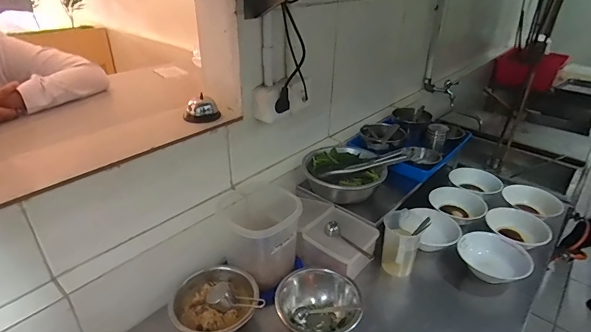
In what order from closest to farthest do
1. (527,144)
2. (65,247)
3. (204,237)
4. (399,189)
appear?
1. (65,247)
2. (204,237)
3. (399,189)
4. (527,144)

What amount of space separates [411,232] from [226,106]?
0.53 m

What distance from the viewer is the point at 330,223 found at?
0.85m

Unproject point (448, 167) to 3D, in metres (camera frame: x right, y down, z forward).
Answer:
(0.533, 0.006, 1.273)

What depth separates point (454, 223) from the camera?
3.058 feet

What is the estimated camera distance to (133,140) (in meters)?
0.73

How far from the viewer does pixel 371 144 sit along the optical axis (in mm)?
1072

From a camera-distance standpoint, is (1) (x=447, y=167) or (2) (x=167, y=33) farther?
(2) (x=167, y=33)

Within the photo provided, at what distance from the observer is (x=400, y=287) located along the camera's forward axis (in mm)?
821

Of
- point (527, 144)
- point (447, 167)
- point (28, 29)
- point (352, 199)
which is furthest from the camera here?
point (28, 29)

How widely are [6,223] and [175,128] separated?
0.33 metres

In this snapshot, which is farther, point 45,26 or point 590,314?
point 45,26

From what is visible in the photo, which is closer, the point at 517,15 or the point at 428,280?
the point at 428,280

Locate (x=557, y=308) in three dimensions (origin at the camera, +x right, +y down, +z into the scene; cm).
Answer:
(116.8, 63.5, 162.4)

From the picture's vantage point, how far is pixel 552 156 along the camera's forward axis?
1293mm

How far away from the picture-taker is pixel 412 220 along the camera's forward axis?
0.84 m

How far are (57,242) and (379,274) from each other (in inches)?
25.32

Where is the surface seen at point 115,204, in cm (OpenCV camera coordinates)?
(-34.4, 7.2, 70.3)

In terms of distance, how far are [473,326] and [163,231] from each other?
667mm

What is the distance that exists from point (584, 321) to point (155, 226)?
5.971 feet

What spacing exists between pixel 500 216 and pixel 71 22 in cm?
258.6

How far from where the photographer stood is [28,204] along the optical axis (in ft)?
1.88

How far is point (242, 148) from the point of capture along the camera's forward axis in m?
0.89
